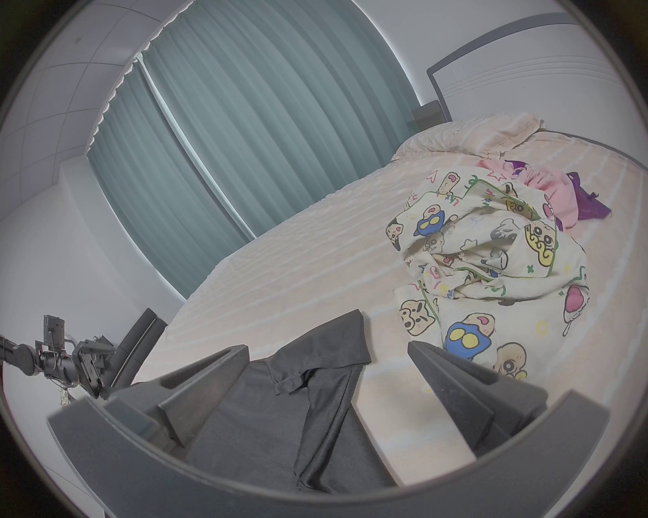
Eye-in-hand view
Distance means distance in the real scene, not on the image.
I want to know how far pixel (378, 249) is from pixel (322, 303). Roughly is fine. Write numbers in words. Fifteen centimetres
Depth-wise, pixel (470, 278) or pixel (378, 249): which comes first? Pixel (470, 278)
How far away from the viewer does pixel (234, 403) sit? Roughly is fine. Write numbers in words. Twenty-one centimetres
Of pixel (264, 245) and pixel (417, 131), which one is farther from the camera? Pixel (417, 131)
